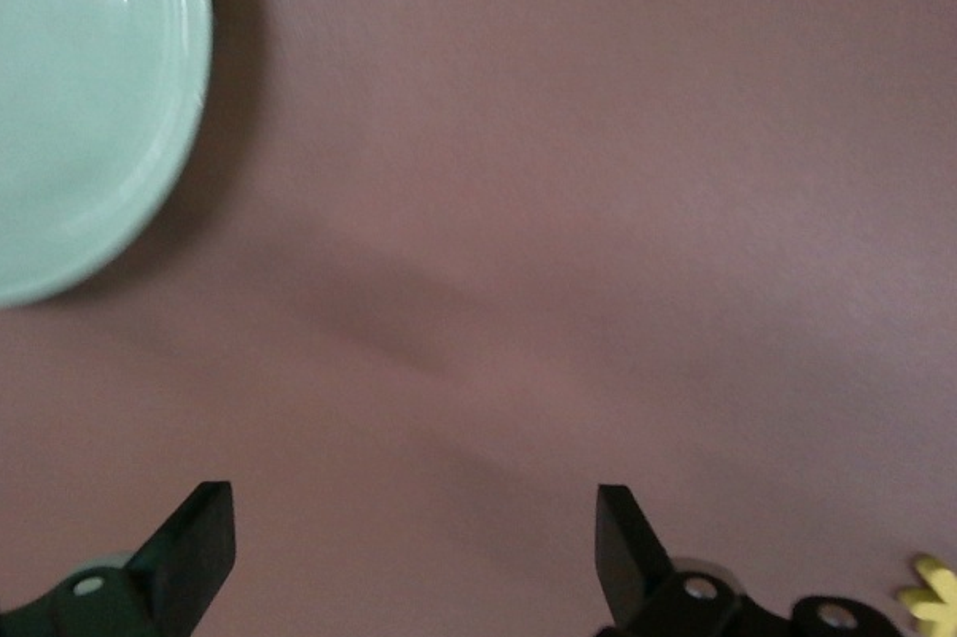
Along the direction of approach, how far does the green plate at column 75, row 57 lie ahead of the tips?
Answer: Looks like 0.063 meters.
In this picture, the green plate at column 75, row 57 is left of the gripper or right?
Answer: The answer is left.
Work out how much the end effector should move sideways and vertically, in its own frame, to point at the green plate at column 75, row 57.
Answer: You'd move 0.123 meters left and 0.138 meters up.
